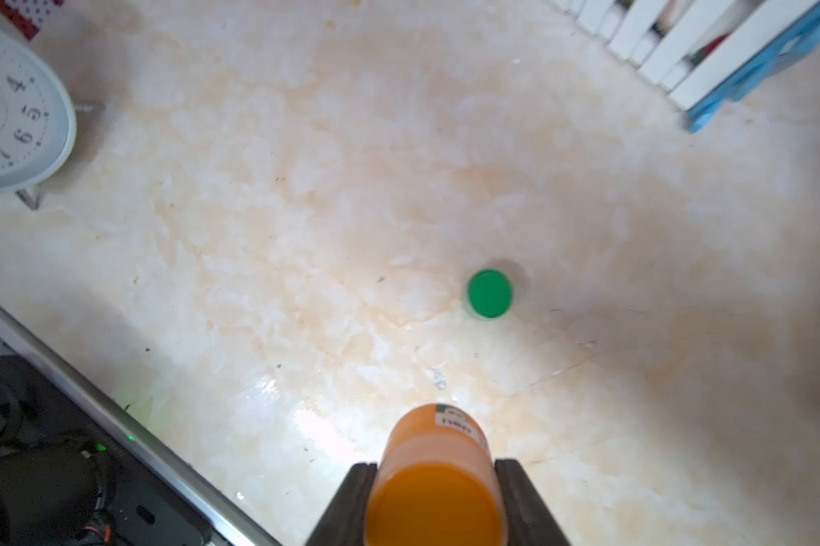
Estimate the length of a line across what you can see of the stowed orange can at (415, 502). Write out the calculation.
Physical size ≈ 2.9 cm
Endpoints: (368, 502), (502, 502)
Apparent size = 502 − 368 = 134 px
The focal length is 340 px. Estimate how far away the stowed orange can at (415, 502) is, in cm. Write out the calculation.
Distance = focal length × physical size / apparent size = 340 × 2.9 / 134 = 7.4 cm
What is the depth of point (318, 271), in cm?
26.3
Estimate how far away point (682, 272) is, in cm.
26.7
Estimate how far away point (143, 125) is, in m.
0.27
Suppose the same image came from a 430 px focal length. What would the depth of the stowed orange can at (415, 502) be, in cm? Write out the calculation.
Distance = focal length × physical size / apparent size = 430 × 2.9 / 134 = 9.3 cm
